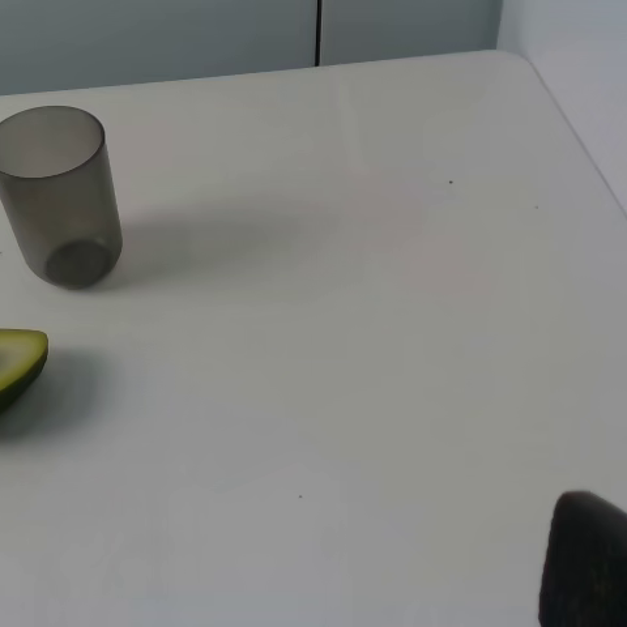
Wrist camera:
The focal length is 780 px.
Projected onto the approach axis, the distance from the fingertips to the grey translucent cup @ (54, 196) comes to 33 centimetres.
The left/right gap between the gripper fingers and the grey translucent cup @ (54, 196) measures 9 centimetres to the left.
